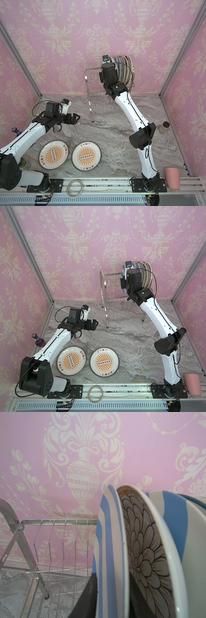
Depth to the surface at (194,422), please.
That's 19.2 cm.

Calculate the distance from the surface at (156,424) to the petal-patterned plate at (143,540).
Roughly 20.5 cm in a straight line.

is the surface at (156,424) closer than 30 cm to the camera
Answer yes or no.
yes

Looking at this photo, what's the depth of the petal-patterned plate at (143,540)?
It's roughly 12.1 cm from the lens.

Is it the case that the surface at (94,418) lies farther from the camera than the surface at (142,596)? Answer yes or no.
yes

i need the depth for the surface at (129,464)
24.8 cm, roughly.

